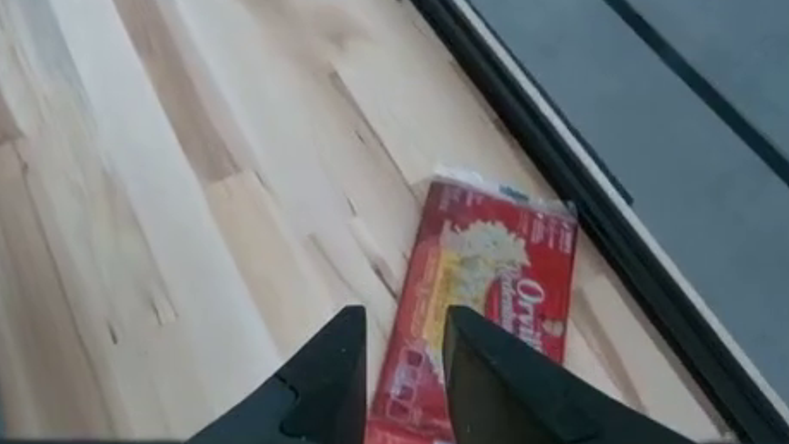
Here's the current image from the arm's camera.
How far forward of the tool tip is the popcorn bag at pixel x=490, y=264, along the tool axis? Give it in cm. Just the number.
23.5

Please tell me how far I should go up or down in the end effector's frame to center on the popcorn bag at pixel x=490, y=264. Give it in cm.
8.7 down

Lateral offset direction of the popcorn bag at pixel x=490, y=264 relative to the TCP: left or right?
right

